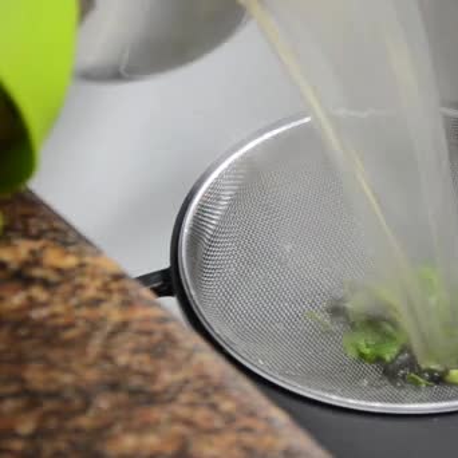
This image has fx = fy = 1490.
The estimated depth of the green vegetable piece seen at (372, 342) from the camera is 76.3 centimeters.
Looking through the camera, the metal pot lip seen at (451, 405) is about 66.3 centimeters away.
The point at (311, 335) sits 77.0 centimeters from the camera.
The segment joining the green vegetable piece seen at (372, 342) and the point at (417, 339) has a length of 2.6 centimeters.
